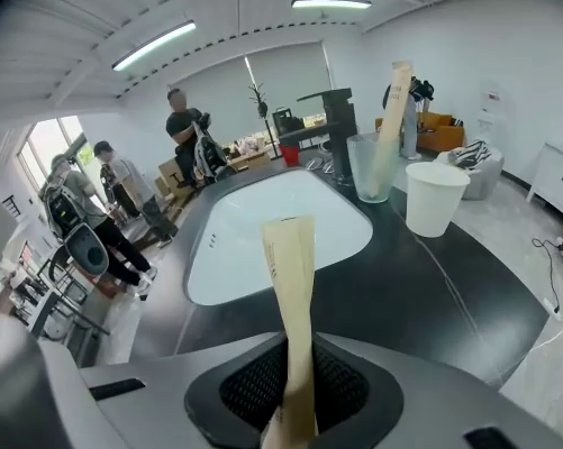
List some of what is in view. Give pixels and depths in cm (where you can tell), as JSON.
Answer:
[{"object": "black faucet", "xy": [332, 110], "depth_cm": 29.2}, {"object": "clear glass", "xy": [369, 167]}, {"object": "flat beige tube", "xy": [288, 298], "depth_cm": 7.9}, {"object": "white cup", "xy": [435, 198], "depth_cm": 14.0}]

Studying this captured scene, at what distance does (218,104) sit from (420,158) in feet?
13.253

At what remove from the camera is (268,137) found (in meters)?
3.920

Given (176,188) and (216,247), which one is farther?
(176,188)

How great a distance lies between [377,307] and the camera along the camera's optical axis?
0.134 meters

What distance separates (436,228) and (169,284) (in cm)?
41.8

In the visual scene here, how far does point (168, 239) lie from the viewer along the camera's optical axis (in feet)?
7.309

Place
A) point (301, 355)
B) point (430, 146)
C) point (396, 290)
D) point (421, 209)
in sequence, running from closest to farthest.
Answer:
point (301, 355), point (396, 290), point (421, 209), point (430, 146)

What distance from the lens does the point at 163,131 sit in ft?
10.915

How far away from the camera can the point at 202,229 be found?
0.422 metres

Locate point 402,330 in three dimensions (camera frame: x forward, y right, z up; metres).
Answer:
(0.107, 0.104, -0.089)

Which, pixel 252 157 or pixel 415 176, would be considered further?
pixel 252 157

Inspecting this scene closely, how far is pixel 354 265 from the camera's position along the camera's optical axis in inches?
7.20

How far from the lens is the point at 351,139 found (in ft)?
0.850

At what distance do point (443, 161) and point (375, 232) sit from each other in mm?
2276

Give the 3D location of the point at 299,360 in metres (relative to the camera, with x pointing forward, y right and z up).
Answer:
(0.071, 0.008, -0.070)

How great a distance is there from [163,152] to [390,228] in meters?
4.747

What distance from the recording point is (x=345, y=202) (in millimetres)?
303
